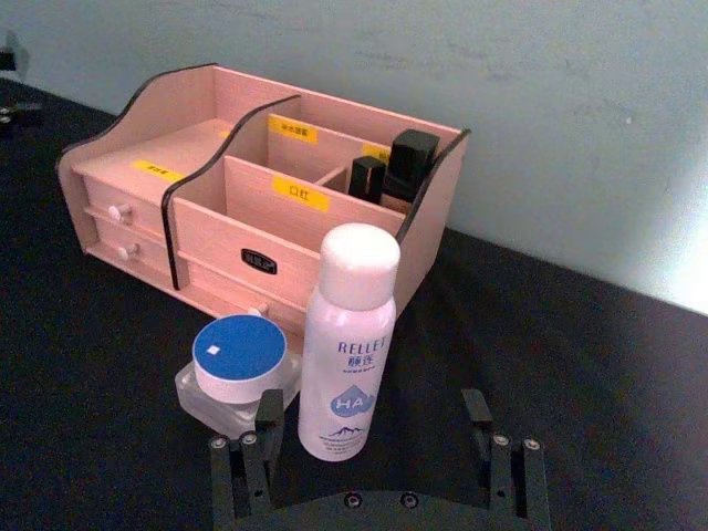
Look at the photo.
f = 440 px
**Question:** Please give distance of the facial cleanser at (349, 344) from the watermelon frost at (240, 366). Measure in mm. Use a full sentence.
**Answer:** From the facial cleanser to the watermelon frost it is 77 mm.

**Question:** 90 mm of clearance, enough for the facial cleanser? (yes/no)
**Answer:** yes

